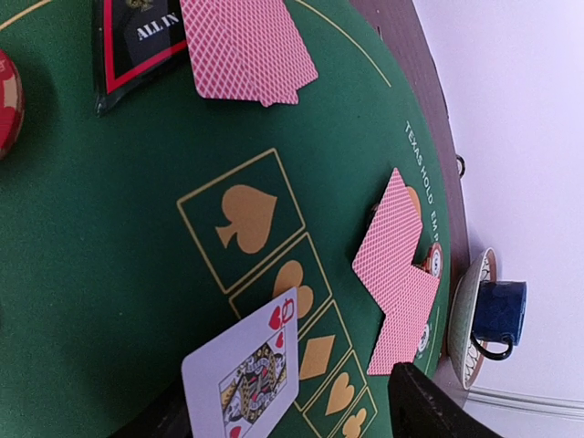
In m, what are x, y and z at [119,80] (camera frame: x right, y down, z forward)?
(-0.056, -0.043, 0.080)

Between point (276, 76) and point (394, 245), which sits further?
point (394, 245)

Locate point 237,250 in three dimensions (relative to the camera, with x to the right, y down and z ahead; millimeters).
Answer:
(-24, 14, 126)

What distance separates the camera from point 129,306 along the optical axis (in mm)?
93

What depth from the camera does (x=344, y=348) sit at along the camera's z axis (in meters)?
0.18

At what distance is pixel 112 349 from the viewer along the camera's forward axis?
0.09 meters

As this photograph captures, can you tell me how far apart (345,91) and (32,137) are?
16.9 cm

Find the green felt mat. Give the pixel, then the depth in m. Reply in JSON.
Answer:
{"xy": [110, 275], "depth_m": 0.089}

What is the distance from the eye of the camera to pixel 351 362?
18.7 centimetres

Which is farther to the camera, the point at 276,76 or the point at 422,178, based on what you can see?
the point at 422,178

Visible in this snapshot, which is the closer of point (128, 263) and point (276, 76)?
point (128, 263)

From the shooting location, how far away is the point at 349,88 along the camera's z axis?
0.19 m

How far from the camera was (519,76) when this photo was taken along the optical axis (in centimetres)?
29.9

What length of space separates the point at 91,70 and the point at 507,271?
1.857 feet

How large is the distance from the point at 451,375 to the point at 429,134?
1.170ft

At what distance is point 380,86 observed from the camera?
0.22 m

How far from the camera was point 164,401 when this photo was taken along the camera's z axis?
0.219ft

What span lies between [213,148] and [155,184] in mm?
29
